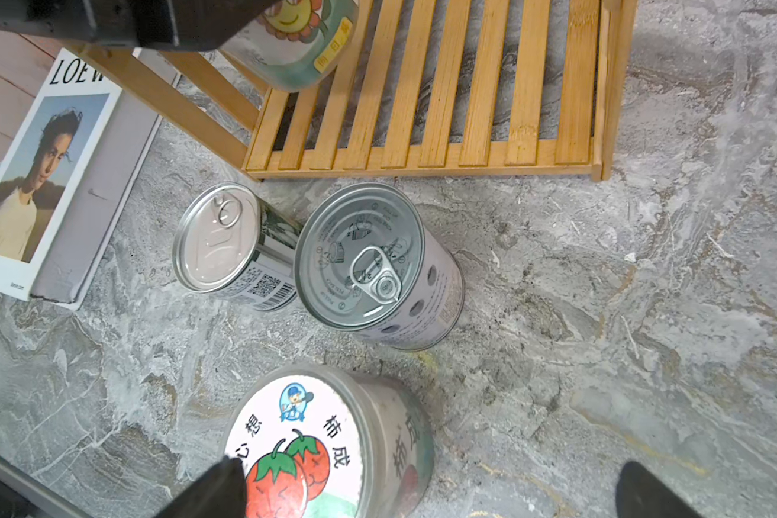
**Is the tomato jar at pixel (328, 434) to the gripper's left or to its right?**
left

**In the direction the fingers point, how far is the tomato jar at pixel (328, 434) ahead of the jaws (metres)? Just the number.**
0.061

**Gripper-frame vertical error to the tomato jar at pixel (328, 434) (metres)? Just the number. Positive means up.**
-0.056

